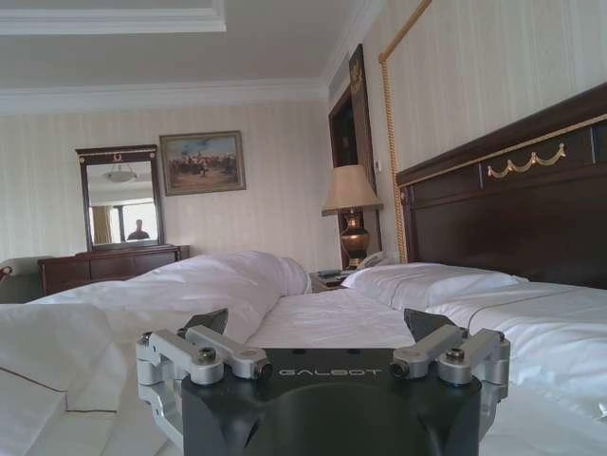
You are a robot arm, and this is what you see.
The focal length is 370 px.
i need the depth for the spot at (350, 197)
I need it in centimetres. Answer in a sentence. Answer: The spot at (350, 197) lies at roughly 249.3 cm from the camera.
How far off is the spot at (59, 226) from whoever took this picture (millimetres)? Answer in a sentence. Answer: The spot at (59, 226) is at a depth of 3522 mm.
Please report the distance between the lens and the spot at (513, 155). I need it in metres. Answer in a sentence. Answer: The spot at (513, 155) sits 1.263 m from the camera.
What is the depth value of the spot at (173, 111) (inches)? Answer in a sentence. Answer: Relative to the camera, the spot at (173, 111) sits at a depth of 145.5 in.
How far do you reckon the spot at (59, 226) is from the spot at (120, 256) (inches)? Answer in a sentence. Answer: Measured point to point, the spot at (59, 226) and the spot at (120, 256) are 35.5 in apart.
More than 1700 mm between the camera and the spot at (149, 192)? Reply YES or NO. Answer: YES
